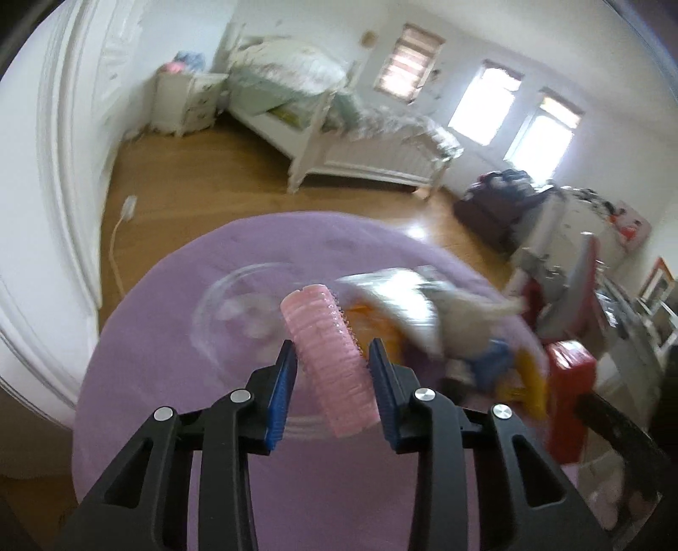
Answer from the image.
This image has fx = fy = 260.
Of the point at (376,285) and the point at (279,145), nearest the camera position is the point at (376,285).
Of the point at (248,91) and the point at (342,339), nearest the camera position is the point at (342,339).
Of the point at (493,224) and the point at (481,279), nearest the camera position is the point at (481,279).
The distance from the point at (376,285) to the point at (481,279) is 28.1cm.
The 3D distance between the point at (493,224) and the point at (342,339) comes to 302.1cm.
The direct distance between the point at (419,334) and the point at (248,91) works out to 266.2cm.
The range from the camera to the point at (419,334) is 18.3cm.
